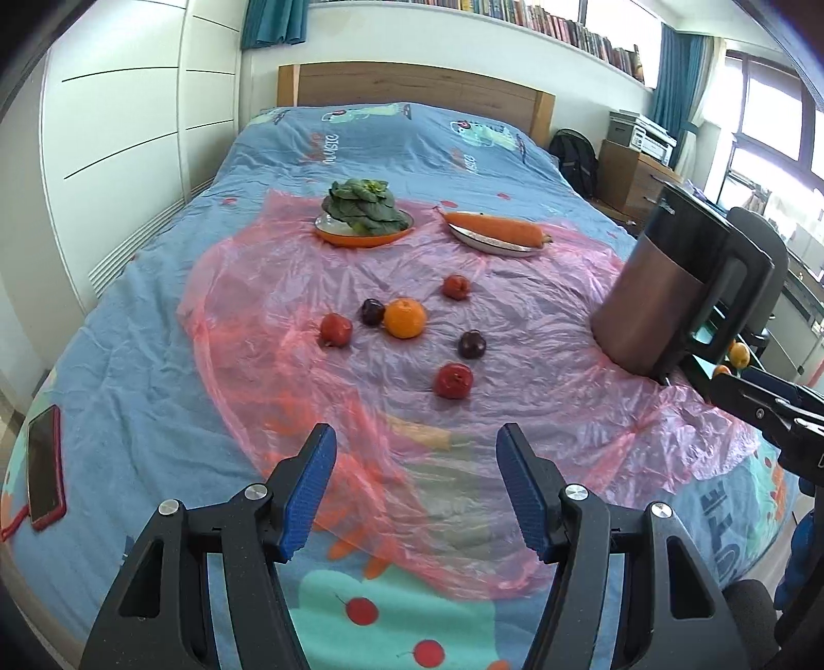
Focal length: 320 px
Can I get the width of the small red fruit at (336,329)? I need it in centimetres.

approximately 3.3 centimetres

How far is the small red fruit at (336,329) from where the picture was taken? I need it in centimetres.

approximately 30.3 centimetres

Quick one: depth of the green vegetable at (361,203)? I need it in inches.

approximately 18.2 inches

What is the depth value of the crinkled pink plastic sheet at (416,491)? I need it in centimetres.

approximately 21.3 centimetres

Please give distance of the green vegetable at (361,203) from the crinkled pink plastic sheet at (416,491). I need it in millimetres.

approximately 426 millimetres

